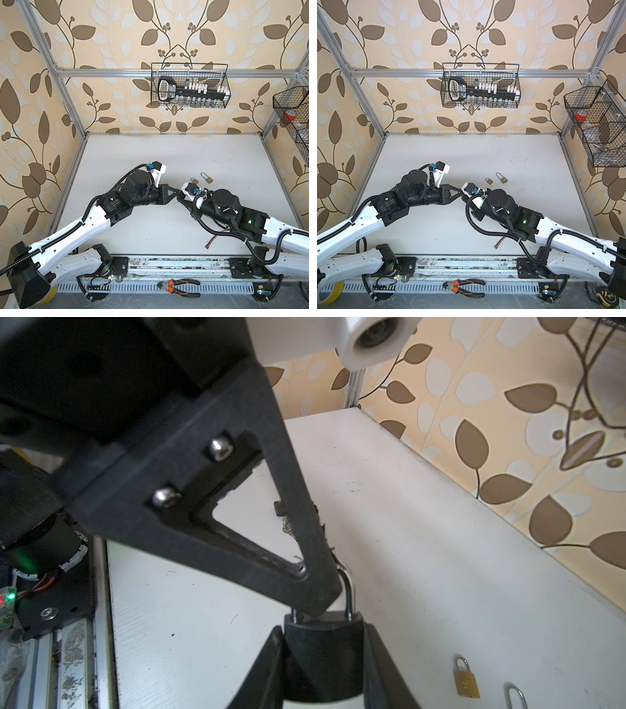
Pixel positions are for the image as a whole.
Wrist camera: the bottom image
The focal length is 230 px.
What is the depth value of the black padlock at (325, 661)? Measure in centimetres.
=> 8.4 centimetres
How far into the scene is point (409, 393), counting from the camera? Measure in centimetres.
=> 63.5 centimetres
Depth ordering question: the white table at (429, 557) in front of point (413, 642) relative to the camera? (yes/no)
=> No
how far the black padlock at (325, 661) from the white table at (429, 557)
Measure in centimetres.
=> 38.9 centimetres
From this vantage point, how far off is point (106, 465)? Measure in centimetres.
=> 6.2 centimetres
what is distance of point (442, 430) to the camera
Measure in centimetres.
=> 58.4 centimetres
